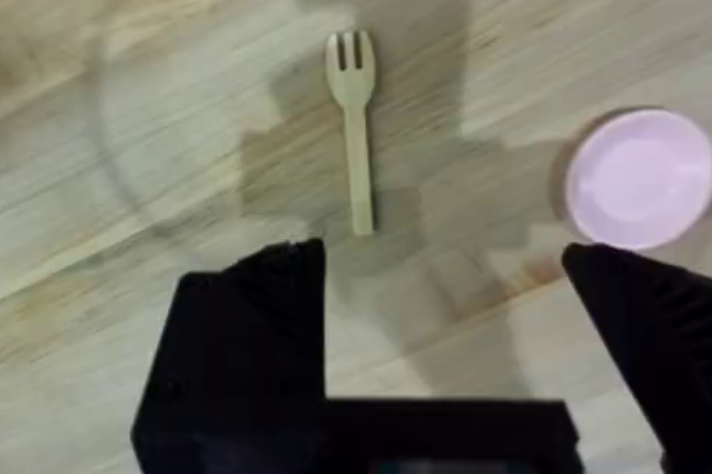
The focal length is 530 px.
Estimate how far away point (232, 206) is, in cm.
30.7
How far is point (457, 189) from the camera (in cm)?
30.2
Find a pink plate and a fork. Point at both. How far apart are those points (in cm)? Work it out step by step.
Pink plate: at (643, 176), depth ≈ 29.2 cm
Fork: at (356, 126), depth ≈ 29.0 cm
Offset across the image ≈ 16.1 cm
Depth offset = 29.2 − 29.0 = 0.2 cm
Total distance = √(offset across the image² + depth offset²) = √(16.1² + 0.2²) = 16.1 cm
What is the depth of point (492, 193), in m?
0.303
